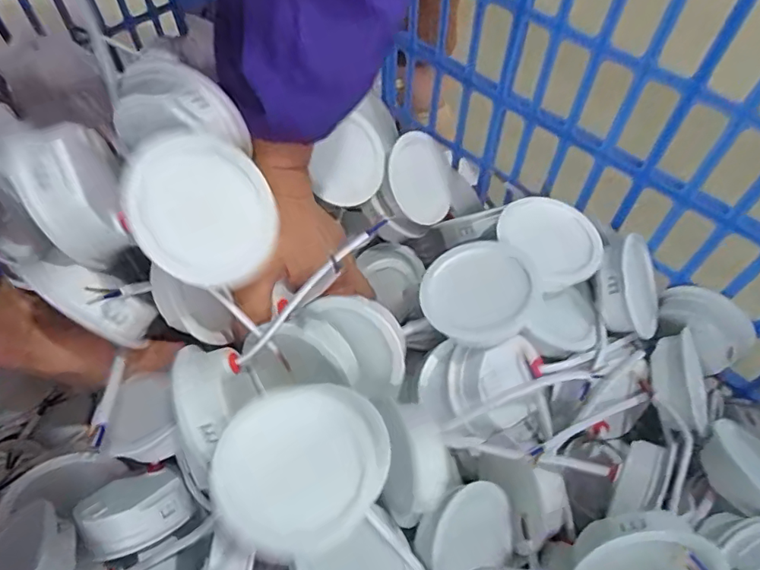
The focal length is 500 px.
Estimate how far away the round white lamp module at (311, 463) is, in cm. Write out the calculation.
Opposite edges: (209, 471), (389, 471)
Physical size: about 8.4 cm
Size in the image = 389 - 209 = 180 px
Depth = focal length * physical size / size in the image = 500 * 8.4 / 180 = 23.3 cm
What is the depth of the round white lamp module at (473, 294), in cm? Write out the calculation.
Opposite edges: (419, 292), (541, 292)
Physical size: about 7.6 cm
Size in the image = 541 - 419 = 122 px
Depth = focal length * physical size / size in the image = 500 * 7.6 / 122 = 31.1 cm
